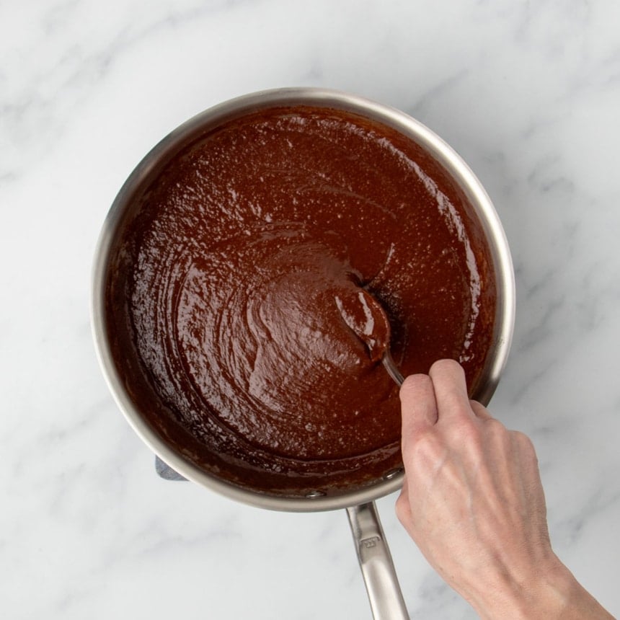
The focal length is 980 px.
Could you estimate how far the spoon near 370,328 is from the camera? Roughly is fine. 37 cm
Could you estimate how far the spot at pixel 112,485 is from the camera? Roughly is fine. 43 cm
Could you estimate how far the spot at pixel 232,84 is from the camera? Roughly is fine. 42 cm
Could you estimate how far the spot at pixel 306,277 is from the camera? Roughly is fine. 38 cm
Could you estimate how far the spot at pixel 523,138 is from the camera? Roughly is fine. 43 cm
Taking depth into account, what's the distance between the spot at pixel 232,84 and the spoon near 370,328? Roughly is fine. 13 cm
